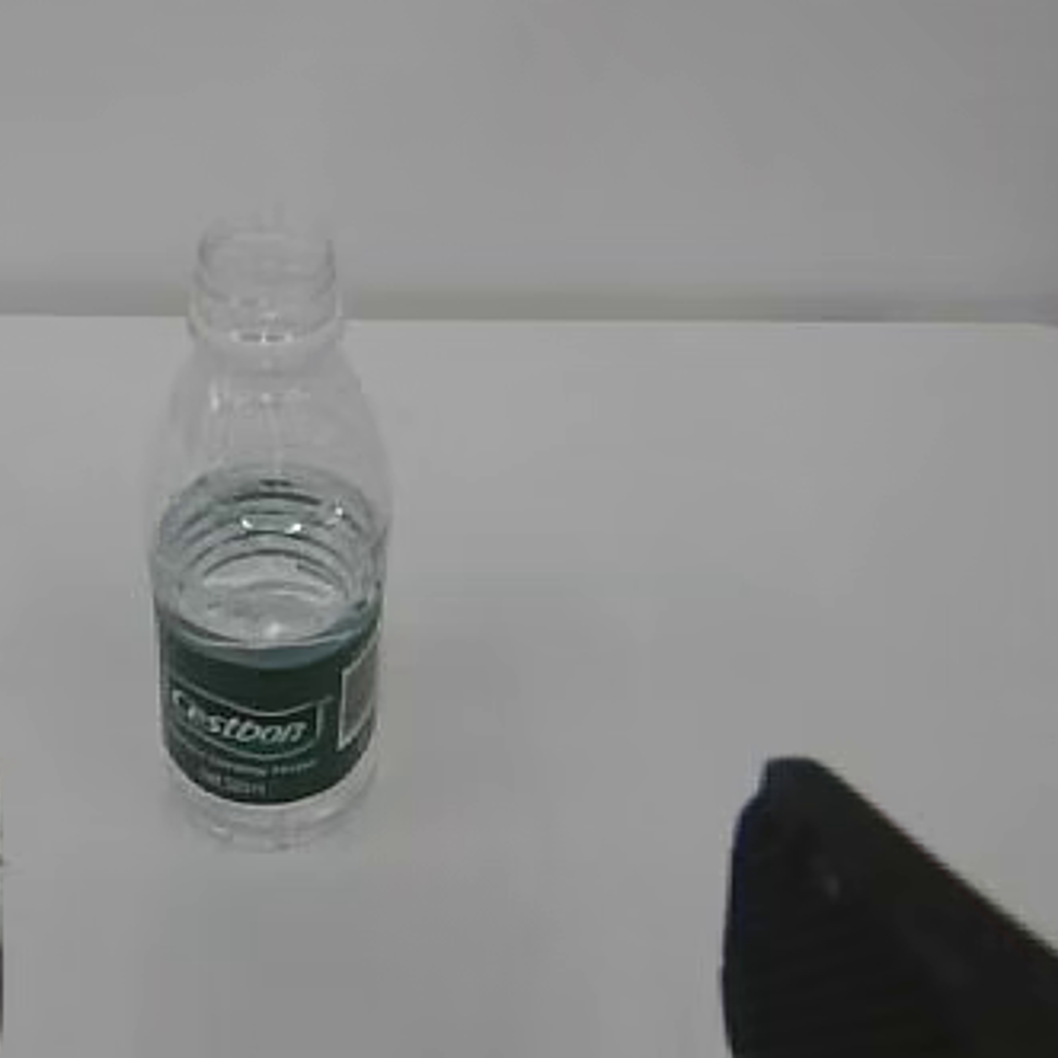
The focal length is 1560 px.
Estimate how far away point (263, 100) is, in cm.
56.0
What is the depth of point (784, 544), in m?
0.530
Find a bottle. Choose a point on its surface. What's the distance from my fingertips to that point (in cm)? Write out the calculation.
Where the fingertips would meet: at (355, 820), depth: about 12.1 cm
Bottle: at (270, 583), depth: about 36.9 cm
Ahead = object depth - fingertip depth = 36.9 - 12.1 = 24.8 cm
Right of the fingertips: about -2.2 cm
Down from the fingertips: about -0.4 cm
Distance = sqrt(ahead^2 + right^2 + down^2) = sqrt(24.8^2 + (-2.2)^2 + (-0.4)^2) = 24.9 cm
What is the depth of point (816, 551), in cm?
52.7
